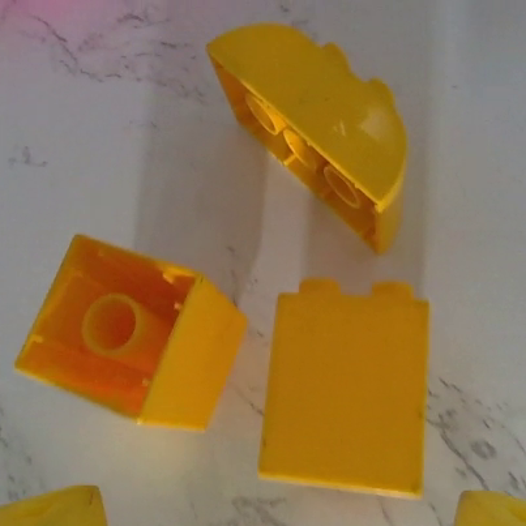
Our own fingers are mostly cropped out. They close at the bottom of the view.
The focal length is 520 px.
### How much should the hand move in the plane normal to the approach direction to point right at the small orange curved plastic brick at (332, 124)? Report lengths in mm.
right: 11; up: 63

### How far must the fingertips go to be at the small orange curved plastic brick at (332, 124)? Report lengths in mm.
84

